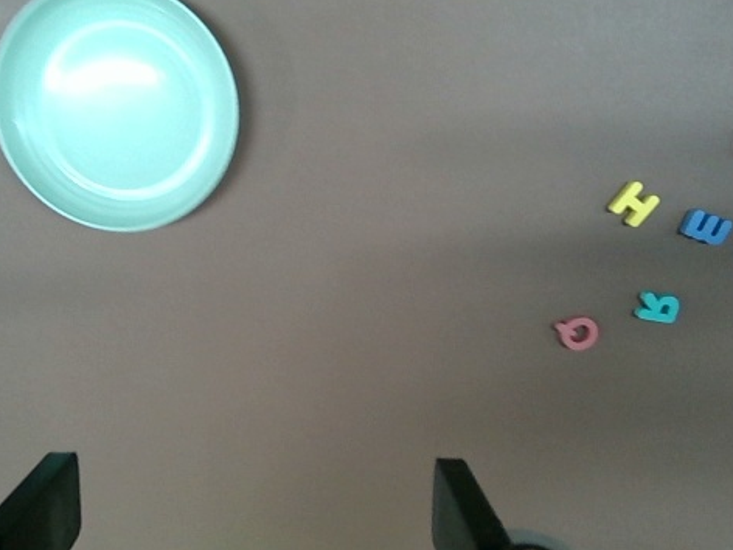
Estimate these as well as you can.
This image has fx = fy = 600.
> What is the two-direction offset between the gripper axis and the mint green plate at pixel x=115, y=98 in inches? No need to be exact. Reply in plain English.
You'd go 6 in to the left and 7 in up.
